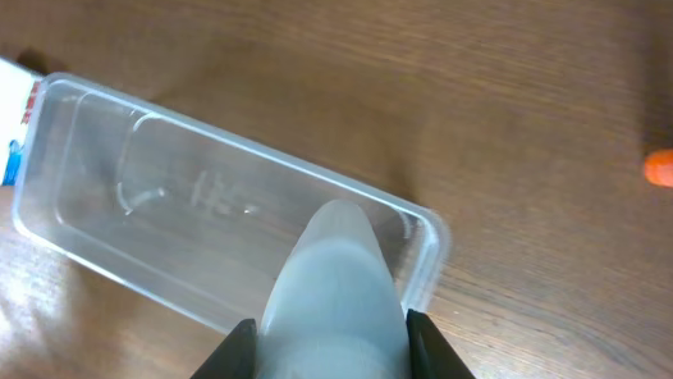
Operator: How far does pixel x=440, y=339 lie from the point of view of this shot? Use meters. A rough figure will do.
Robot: 0.08
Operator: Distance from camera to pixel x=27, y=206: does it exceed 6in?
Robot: Yes.
